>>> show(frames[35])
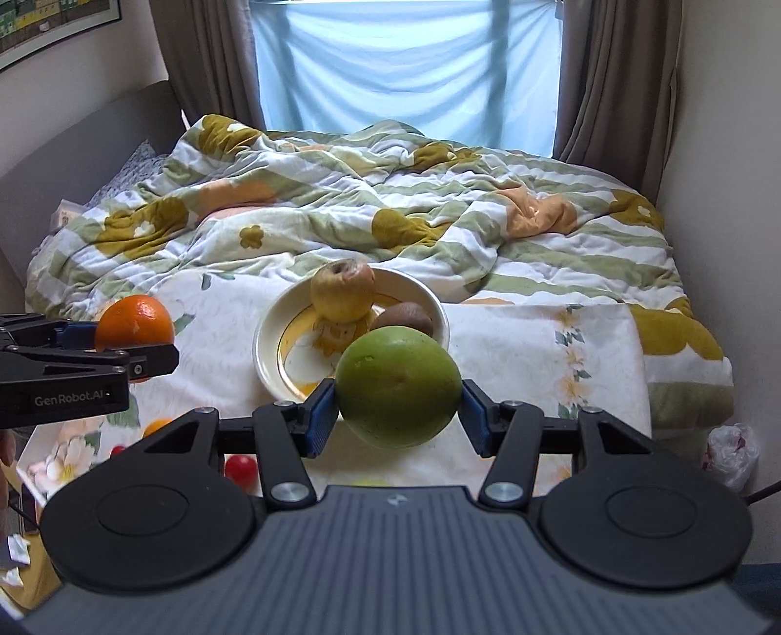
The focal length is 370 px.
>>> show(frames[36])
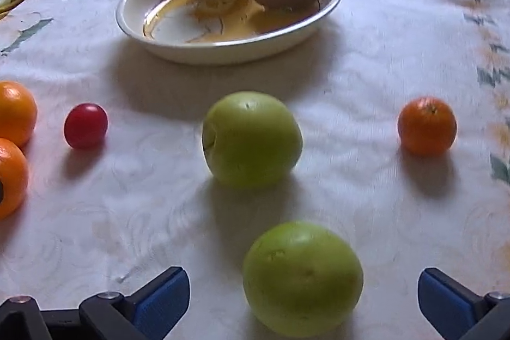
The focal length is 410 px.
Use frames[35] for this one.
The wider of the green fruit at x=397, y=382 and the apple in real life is the apple.
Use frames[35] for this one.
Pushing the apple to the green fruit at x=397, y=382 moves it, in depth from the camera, closer
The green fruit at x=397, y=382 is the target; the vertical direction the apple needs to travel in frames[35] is down.
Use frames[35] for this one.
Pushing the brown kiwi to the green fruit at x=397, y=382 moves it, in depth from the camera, closer
